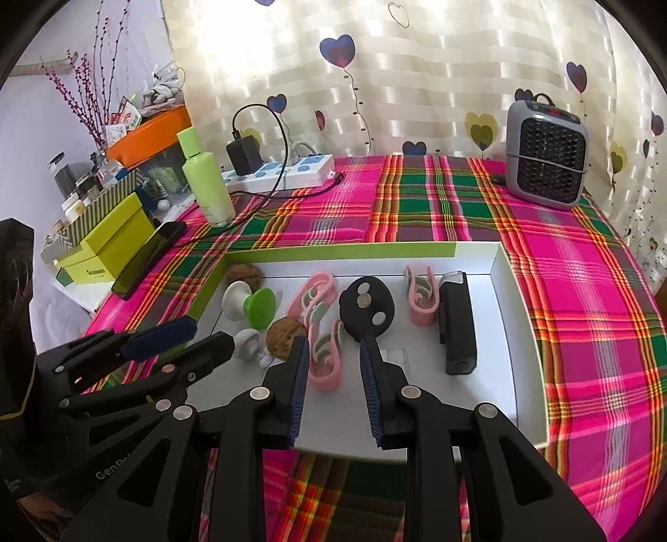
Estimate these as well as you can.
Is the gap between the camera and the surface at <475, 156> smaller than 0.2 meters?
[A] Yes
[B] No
[B] No
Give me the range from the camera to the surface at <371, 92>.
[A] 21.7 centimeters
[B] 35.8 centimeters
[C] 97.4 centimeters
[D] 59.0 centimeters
[B] 35.8 centimeters
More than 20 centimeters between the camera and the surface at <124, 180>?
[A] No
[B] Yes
[B] Yes
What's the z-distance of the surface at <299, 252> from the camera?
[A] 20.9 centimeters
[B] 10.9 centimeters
[A] 20.9 centimeters
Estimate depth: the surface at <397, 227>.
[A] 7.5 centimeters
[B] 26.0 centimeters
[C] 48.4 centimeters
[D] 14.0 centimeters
[B] 26.0 centimeters
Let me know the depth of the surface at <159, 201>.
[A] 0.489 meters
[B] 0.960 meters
[A] 0.489 meters
